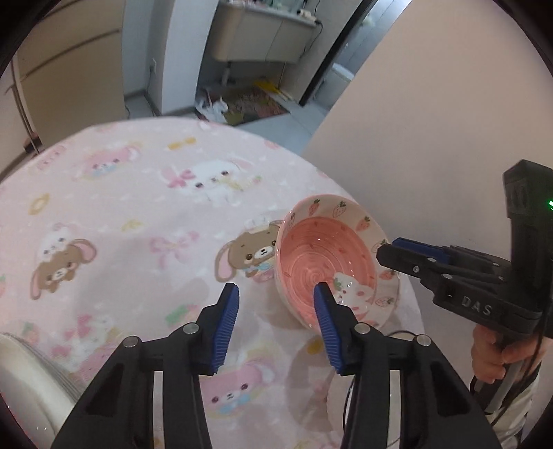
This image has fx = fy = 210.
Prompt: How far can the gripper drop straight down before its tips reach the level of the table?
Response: 0.057 meters

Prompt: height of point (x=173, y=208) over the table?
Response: 0.000 meters

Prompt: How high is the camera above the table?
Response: 0.181 meters

